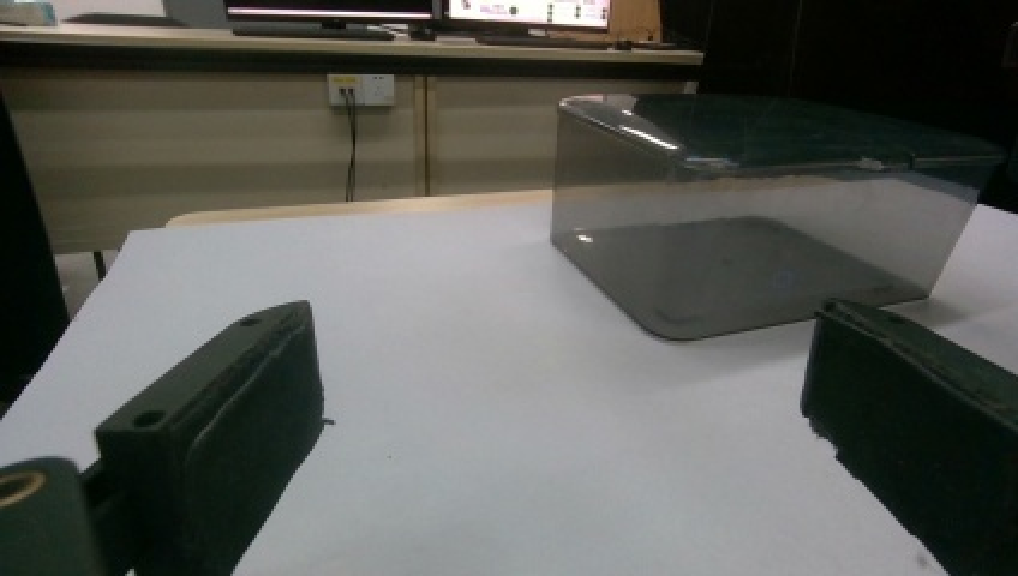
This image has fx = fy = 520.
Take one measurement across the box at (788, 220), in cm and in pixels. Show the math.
Physical size ~ 25.3 cm
Edges: (554, 211), (961, 228)
Apparent size = sqrt((961 - 554)**2 + (228 - 211)**2) = 407 px
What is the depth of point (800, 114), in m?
0.345
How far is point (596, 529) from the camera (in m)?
0.177
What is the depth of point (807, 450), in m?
0.215
